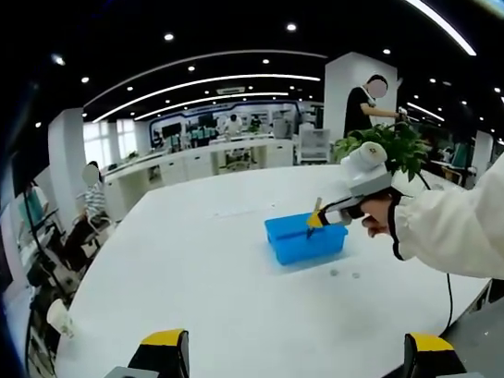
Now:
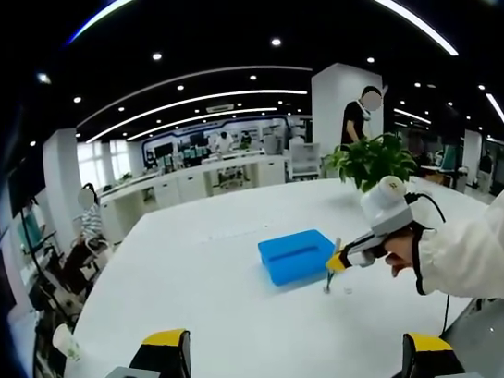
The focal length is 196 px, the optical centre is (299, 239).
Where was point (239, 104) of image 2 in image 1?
[251, 88]
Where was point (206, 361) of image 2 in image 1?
[204, 340]
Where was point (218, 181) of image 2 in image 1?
[225, 162]
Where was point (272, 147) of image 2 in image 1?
[281, 131]
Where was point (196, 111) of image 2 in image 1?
[206, 92]
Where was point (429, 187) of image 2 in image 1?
[438, 182]
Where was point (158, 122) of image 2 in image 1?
[167, 102]
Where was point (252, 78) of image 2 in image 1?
[265, 61]
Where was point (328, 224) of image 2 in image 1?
hidden
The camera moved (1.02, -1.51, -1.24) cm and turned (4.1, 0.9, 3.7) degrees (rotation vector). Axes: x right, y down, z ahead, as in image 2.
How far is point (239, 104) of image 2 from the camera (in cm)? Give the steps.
Match in image 1: (251, 88)
Lens distortion: too large to triangulate
Depth by eye ≈ 445.5 cm
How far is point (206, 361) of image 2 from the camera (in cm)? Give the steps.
Match in image 1: (204, 340)
Lens distortion: too large to triangulate
Depth by eye ≈ 25.1 cm
